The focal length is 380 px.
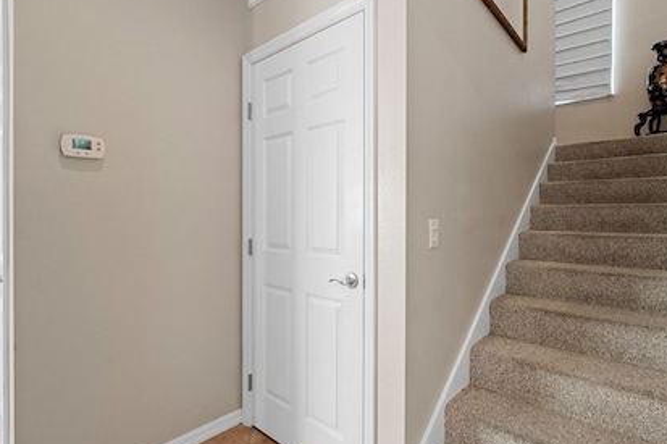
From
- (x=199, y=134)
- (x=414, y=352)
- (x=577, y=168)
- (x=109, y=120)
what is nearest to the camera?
(x=414, y=352)

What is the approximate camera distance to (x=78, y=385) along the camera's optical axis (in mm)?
1774

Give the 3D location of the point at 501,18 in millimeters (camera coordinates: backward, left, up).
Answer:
(-2175, -994, 1197)

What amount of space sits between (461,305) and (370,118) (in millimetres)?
1001

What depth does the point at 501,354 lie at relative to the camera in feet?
5.83

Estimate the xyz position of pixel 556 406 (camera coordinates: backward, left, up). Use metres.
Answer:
(-1.58, -0.95, -0.78)

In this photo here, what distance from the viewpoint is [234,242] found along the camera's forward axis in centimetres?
233

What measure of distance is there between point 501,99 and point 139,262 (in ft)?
7.33

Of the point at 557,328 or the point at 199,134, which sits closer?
the point at 557,328

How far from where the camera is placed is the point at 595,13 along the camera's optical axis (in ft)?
13.1

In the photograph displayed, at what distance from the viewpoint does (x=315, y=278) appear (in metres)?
1.91

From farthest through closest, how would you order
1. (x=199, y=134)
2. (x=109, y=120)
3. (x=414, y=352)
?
(x=199, y=134), (x=109, y=120), (x=414, y=352)

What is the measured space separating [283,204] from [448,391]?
1.24 meters

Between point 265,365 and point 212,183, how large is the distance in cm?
109

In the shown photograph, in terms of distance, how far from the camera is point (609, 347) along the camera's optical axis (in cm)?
166

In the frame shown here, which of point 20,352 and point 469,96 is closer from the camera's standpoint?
point 20,352

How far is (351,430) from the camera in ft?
5.67

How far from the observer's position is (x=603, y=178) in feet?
9.18

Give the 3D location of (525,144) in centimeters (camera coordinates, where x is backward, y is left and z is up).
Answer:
(-265, -138, 56)

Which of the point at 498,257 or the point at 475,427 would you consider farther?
the point at 498,257

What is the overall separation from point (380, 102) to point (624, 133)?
3.74 m

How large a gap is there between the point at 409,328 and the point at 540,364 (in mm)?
659

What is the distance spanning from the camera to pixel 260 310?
227 centimetres
